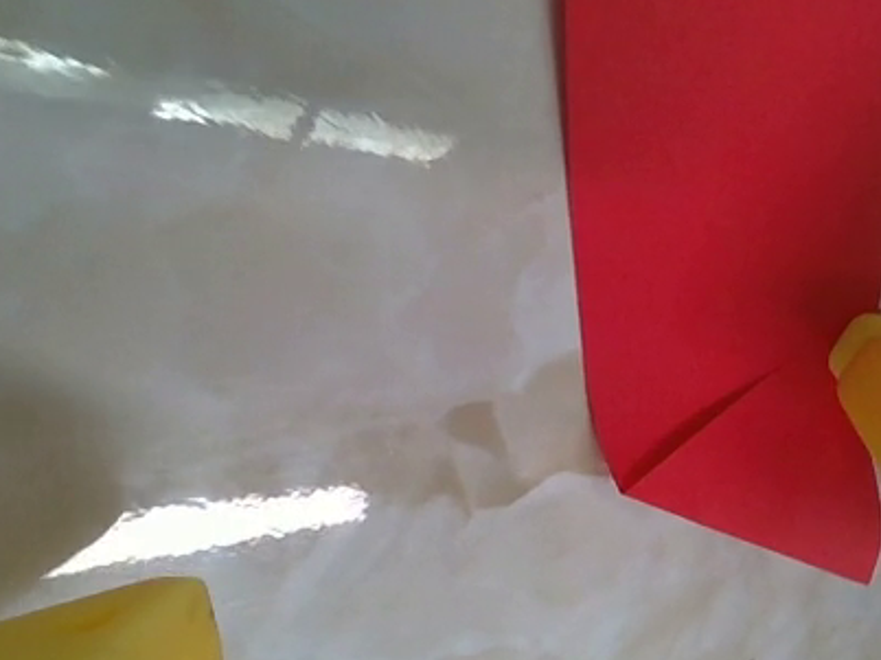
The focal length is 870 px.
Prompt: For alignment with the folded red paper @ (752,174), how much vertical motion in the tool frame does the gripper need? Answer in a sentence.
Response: The folded red paper @ (752,174) is 2.5 cm up.

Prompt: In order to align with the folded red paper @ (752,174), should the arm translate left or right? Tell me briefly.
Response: Right!

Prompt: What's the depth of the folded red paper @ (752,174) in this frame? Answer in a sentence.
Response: The depth is 15.8 cm.

